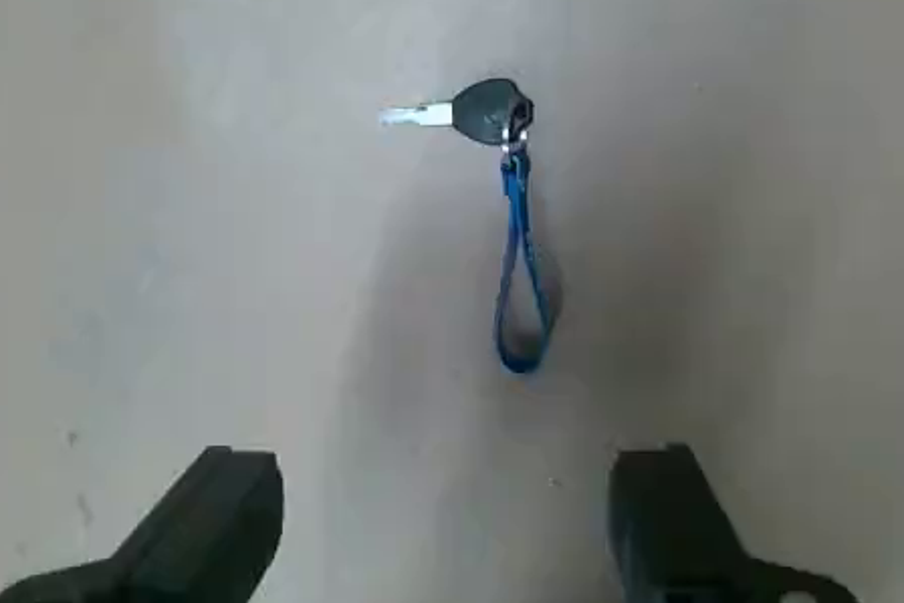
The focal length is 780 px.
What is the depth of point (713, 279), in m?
0.344
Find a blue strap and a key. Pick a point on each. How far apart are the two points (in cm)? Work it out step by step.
Blue strap: at (517, 166), depth ≈ 33.5 cm
Key: at (489, 111), depth ≈ 33.1 cm
Offset in the image plane ≈ 2.6 cm
Depth offset = 33.5 - 33.1 = 0.4 cm
Total distance = √(offset in the image plane² + depth offset²) = √(2.6² + 0.4²) = 2.6 cm
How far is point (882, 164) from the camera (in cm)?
33.6
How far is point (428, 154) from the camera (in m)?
0.337
